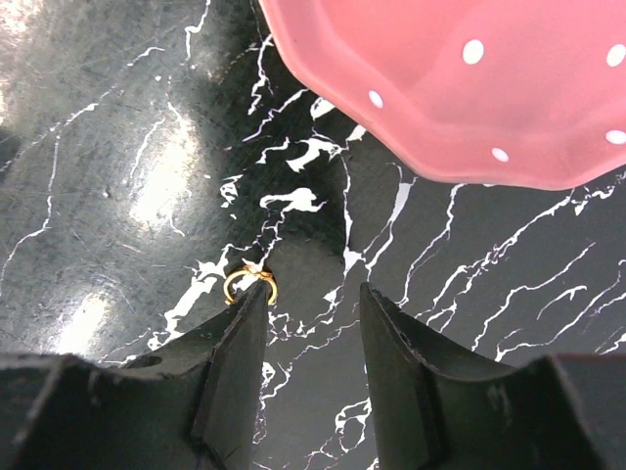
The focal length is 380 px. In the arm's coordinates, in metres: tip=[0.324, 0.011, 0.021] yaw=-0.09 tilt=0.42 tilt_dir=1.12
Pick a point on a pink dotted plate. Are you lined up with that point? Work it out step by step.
Pink dotted plate: at (499, 92)
Going straight down, the gripper lands at: (307, 272)
Error right in the image ≈ 0.062 m
Error up in the image ≈ 0.070 m
Image right, in the arm's axes = (cos(yaw), sin(yaw)) = (cos(-0.09), sin(-0.09)) = (0.996, -0.090)
Image up, in the arm's axes = (-sin(yaw), cos(yaw)) = (0.090, 0.996)
Move = error right × image right + error up × image up = 0.062 × (0.996, -0.090) + 0.070 × (0.090, 0.996) = (0.068, 0.064) m
Goal = tip + move = (0.324, 0.011) + (0.068, 0.064) = (0.392, 0.075) m
Length of the move = √(0.068² + 0.064²) = 0.093 m
Lined up (within 0.02 m)? 0.093 ≥ 0.02, so no
